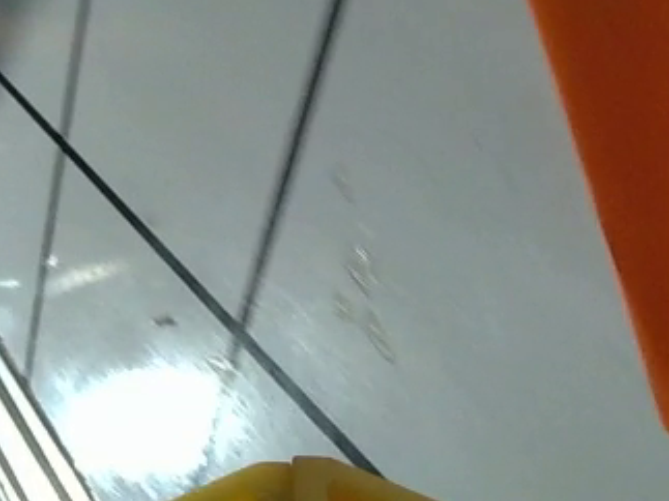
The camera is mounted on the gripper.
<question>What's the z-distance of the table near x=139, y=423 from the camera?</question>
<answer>237 mm</answer>
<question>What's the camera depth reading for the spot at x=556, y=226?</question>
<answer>130 mm</answer>
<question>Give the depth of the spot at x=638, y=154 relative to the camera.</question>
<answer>117 mm</answer>
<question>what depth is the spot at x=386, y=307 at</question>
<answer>159 mm</answer>
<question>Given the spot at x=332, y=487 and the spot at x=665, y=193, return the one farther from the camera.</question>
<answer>The spot at x=665, y=193</answer>
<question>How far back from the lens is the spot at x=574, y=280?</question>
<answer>129 mm</answer>
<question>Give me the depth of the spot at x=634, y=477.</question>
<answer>127 mm</answer>
